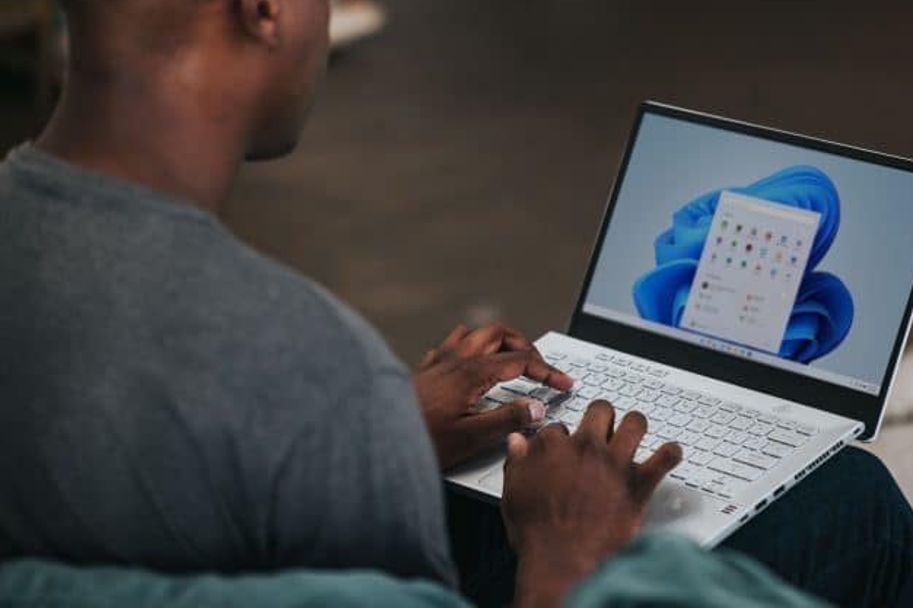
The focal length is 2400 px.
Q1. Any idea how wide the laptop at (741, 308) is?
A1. About 0.31 m.

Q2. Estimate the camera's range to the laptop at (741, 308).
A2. About 2.10 m.

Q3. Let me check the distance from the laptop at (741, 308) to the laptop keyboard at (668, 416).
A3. About 0.14 m.

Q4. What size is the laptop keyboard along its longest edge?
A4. About 0.25 m.

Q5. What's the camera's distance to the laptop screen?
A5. About 2.10 m.

